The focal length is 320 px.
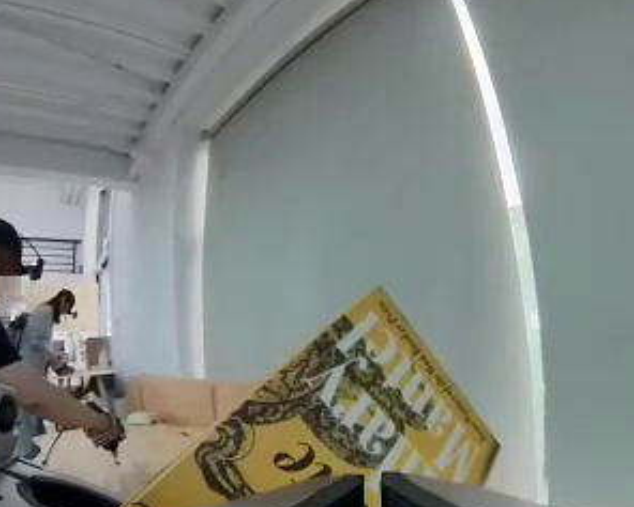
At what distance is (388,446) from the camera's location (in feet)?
0.612

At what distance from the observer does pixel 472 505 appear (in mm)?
62

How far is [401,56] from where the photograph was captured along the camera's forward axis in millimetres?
1119

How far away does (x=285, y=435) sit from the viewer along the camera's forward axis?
6.44 inches

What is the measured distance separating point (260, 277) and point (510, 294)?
107.2cm

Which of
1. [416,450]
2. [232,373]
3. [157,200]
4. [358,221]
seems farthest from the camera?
[157,200]

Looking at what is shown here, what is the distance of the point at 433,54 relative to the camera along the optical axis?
1.019m

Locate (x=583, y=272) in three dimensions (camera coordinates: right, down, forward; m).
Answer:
(0.596, 0.022, 0.585)

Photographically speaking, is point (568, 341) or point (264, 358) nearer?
point (568, 341)

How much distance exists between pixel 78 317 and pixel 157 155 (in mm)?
2805

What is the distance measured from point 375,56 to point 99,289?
439.4 centimetres

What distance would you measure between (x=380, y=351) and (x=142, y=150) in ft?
8.803

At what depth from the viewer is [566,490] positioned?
19.39 inches

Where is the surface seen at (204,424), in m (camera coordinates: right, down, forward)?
(-0.540, 0.757, 1.353)

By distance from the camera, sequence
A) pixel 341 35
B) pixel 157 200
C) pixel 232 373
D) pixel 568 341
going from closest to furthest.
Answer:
pixel 568 341, pixel 341 35, pixel 232 373, pixel 157 200

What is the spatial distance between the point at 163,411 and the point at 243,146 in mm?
1529

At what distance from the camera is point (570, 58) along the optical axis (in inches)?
26.21

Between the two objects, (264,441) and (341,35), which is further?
(341,35)

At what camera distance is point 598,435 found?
0.480 metres

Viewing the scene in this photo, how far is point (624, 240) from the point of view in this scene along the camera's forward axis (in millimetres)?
529

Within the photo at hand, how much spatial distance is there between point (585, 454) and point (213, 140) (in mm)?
2349

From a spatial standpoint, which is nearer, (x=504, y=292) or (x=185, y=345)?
(x=504, y=292)

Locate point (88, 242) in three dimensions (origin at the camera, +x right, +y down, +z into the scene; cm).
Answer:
(-364.0, -27.7, 490.3)
